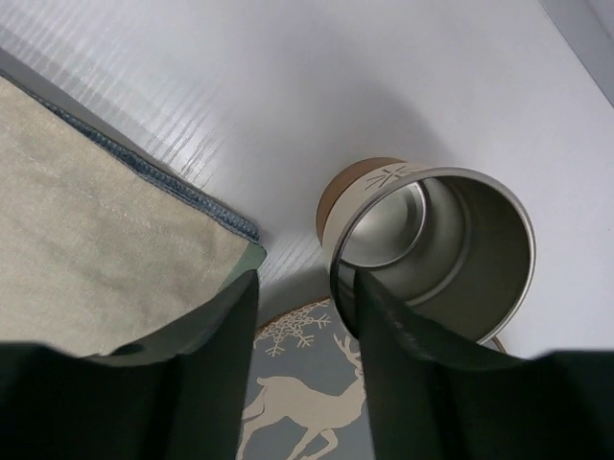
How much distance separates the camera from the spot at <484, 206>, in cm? 15.0 centimeters
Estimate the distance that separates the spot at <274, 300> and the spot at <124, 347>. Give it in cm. 14.6 centimeters
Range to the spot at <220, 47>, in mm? 178 millimeters
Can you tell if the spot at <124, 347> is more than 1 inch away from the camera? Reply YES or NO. YES
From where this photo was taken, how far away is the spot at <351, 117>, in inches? 7.7 inches
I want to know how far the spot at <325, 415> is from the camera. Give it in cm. 24.1 centimeters
